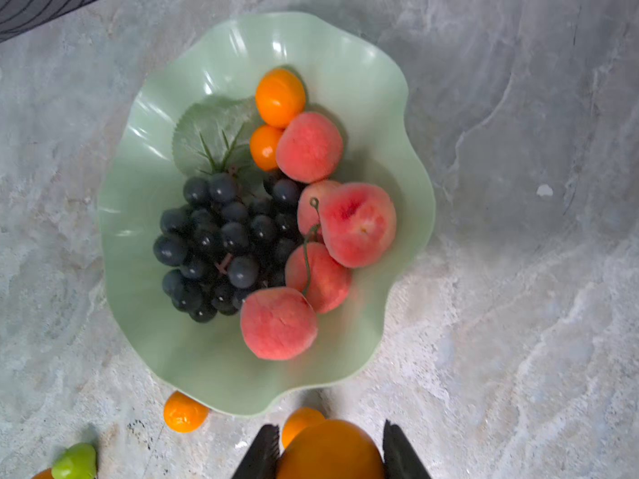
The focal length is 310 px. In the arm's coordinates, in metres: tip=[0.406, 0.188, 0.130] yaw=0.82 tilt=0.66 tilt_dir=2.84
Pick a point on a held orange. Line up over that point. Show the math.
Held orange: pixel (330, 478)
Spot straight below the gripper: (325, 441)
Error right in the picture ≈ 0.007 m
Error up in the picture ≈ -0.002 m
Picture right, in the arm's axes = (cos(yaw), sin(yaw)) = (cos(0.82), sin(0.82)) = (0.682, 0.731)
Picture up, in the arm's axes = (-sin(yaw), cos(yaw)) = (-0.731, 0.682)
Move = error right * picture right + error up * picture up = 0.007 * (0.682, 0.731) + (-0.002) * (-0.731, 0.682) = (0.006, 0.004) m
Target = tip + move = (0.406, 0.188) + (0.006, 0.004) = (0.412, 0.192) m
Length of the move = sqrt(0.006^2 + 0.004^2) = 0.007 m
Lined up before moving (within 0.02 m)? 0.007 < 0.02, so yes
